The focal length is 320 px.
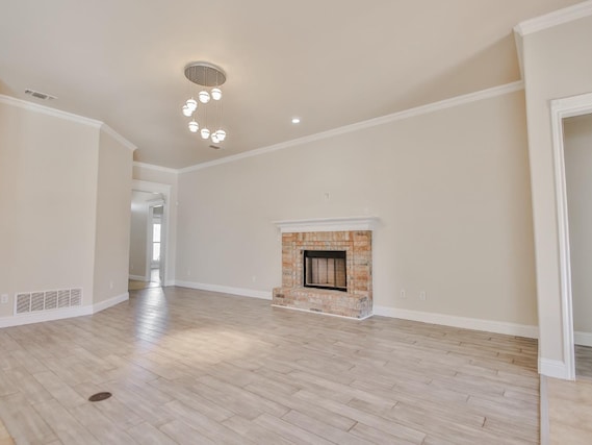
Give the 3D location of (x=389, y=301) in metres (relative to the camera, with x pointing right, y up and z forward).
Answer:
(1.48, -1.24, 4.95)

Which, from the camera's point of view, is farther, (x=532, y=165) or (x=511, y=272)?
(x=511, y=272)

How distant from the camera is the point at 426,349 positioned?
3456 millimetres

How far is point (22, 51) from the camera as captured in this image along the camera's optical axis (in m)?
3.50

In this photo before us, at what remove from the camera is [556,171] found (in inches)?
108

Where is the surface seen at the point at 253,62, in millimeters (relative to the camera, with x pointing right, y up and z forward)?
(-470, 1790, 3592)

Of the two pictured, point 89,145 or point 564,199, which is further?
point 89,145

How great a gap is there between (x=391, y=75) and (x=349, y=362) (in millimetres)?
3317

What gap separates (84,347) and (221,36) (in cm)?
366

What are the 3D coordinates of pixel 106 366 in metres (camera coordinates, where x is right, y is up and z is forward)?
(-1.81, -1.38, 3.14)

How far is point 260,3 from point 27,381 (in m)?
3.79

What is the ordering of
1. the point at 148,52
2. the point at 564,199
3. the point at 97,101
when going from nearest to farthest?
the point at 564,199
the point at 148,52
the point at 97,101

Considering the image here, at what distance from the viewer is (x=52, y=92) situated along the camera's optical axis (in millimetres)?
4429

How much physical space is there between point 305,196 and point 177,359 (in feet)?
12.1

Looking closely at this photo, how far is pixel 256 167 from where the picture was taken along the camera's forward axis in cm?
702

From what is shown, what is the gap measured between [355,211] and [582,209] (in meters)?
2.95

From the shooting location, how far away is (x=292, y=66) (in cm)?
369

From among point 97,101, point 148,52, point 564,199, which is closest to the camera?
point 564,199

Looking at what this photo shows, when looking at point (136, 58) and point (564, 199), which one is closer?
point (564, 199)

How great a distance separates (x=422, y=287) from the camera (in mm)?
4617

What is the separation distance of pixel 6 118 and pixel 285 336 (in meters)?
4.94

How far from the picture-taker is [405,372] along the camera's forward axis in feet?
9.42

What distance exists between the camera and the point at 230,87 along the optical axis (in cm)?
418
